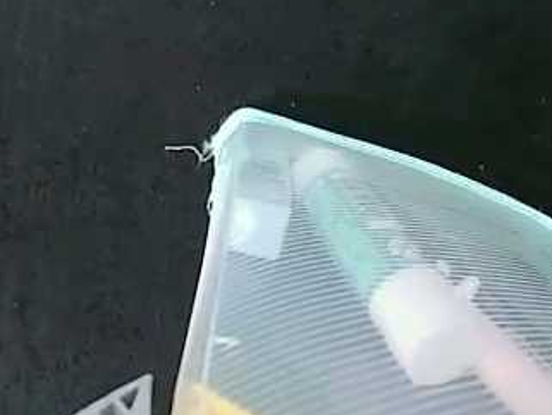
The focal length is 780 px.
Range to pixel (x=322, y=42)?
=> 26.9cm, roughly.
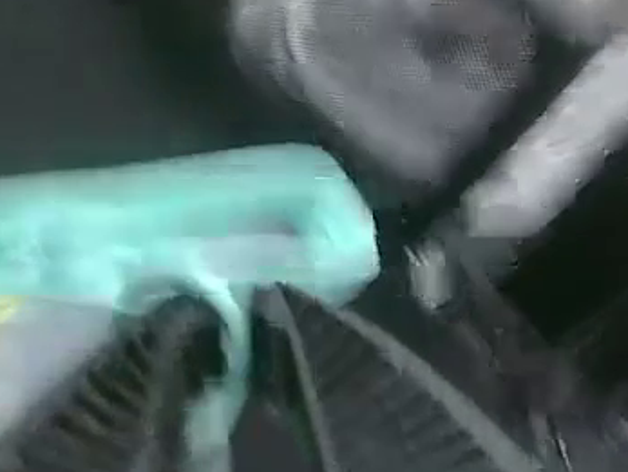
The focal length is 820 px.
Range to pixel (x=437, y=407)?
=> 10.3cm, roughly.
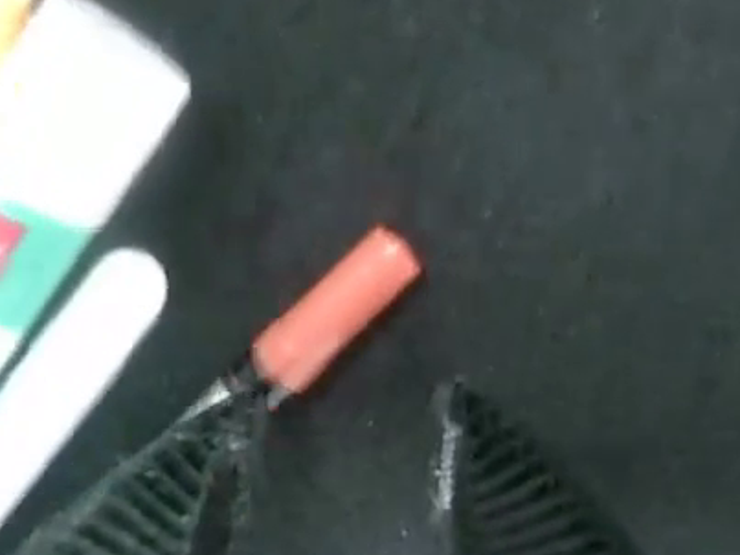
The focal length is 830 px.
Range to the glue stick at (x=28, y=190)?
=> 10.4cm, roughly.
